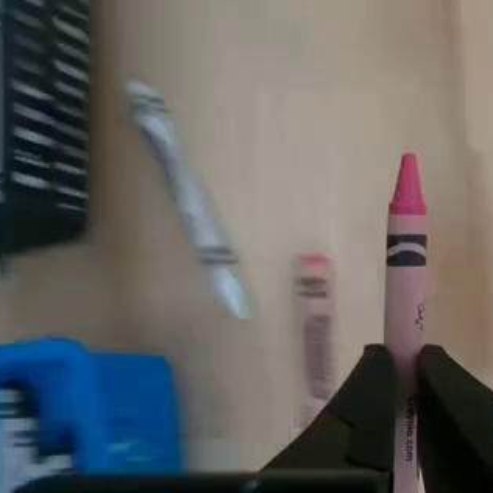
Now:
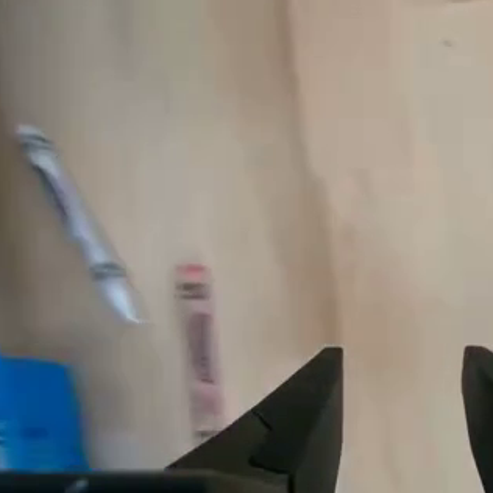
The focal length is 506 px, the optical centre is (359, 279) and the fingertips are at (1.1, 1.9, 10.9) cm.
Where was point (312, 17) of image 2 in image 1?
out of view
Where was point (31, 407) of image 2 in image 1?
[122, 408]
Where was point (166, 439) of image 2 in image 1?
[267, 444]
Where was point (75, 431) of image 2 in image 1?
[170, 433]
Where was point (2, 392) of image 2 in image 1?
[88, 392]
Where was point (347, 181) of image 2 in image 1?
out of view
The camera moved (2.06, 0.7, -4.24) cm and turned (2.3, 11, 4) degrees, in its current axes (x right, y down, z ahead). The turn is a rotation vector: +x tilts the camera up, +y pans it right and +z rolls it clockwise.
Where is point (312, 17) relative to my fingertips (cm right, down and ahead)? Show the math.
Match in image 1: out of view, so can't triangulate
Depth ≈ 21.3 cm
Right of the camera = (x - centre x) * depth / focal length = (312 - 359) * 21.3 / 506 = -2.0 cm
Down from the camera = (y - centre y) * depth / focal length = (17 - 279) * 21.3 / 506 = -11.0 cm
Offset = (right, down, depth) - fingertips = (-2.0, -11.0, 21.3) - (1.1, 1.9, 10.9) = (-3.1, -12.9, 10.4) cm
If I closed now, would that point be between the fingertips? no
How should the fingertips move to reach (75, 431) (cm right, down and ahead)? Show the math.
Match in image 1: (170, 433)
Lens distortion: small
With the camera's turn undone = (170, 433) rotated by (-2.3, -11, -4) degrees = (59, 490)
Disparity in y = 490 - 431 = 59 px
Pixels from centre = 490 - 279 = 211 px
Depth = (focal length * move down - pixels from centre * move ahead) / disparity = (506 * 0.7 - 211 * (-4.24)) / 59 = (354.2 - (-894.64)) / 59 = 1248.84 / 59 = 21.2 cm
Right of the camera = (x - centre x) * depth / focal length = (75 - 359) * 21.2 / 506 = -11.9 cm
Down from the camera = (y - centre y) * depth / focal length = (431 - 279) * 21.2 / 506 = 6.4 cm
Offset = (right, down, depth) - fingertips = (-11.9, 6.4, 21.2) - (1.1, 1.9, 10.9) = (-13.0, 4.5, 10.3) cm
If I closed now, would that point be between the fingertips? no
